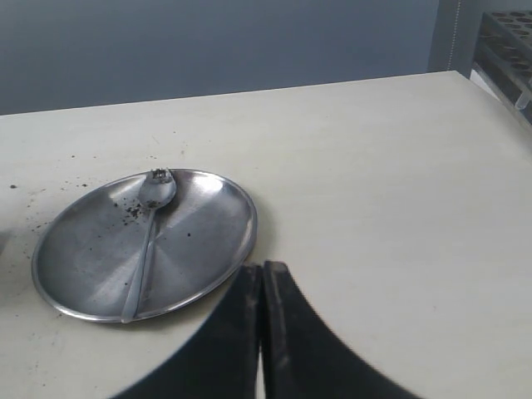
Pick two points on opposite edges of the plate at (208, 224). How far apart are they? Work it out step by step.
True size ≈ 20.2 cm
Edges: (37, 288), (252, 202)
Apparent size = sqrt((252 - 37)^2 + (288 - 202)^2) = 232 px
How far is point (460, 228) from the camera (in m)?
0.39
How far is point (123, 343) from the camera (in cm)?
31.4
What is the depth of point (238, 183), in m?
0.47
